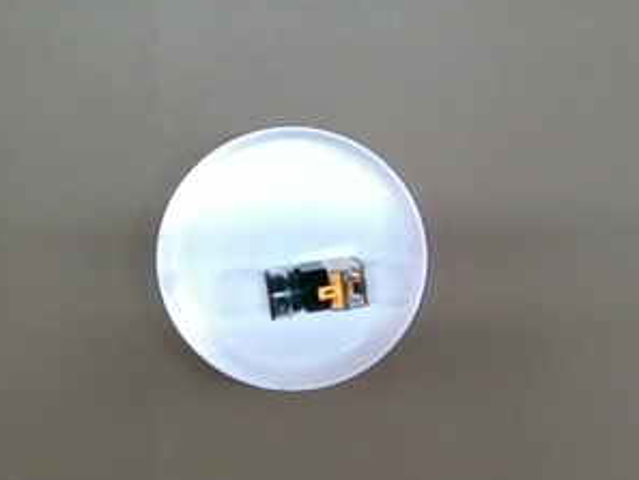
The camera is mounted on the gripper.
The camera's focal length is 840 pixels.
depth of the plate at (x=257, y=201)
about 57.9cm
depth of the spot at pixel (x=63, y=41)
about 55.7cm
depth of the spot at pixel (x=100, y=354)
about 59.9cm
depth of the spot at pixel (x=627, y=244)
about 59.5cm
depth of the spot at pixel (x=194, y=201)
about 57.3cm
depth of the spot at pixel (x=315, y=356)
about 59.7cm
